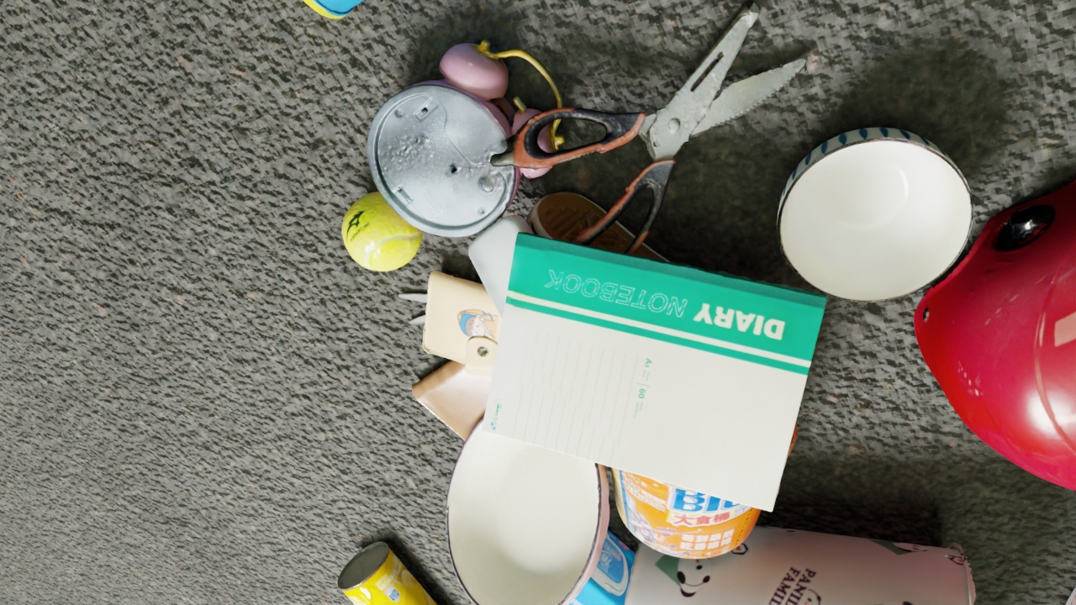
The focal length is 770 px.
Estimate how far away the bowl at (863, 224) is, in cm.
52.0
